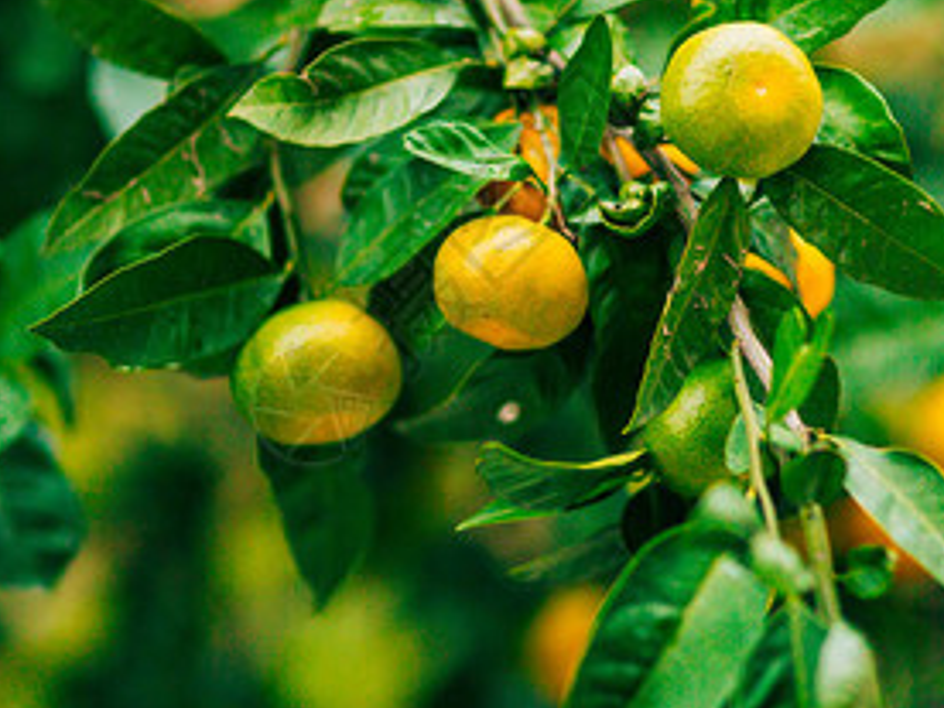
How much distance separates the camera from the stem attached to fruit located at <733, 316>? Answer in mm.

384 mm

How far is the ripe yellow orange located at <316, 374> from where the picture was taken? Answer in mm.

397 mm

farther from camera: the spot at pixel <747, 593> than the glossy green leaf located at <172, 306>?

no

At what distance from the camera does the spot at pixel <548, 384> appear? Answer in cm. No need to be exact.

44 cm

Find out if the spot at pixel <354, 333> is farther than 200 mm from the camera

yes

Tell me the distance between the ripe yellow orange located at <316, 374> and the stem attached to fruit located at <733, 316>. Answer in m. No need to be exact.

0.10 m

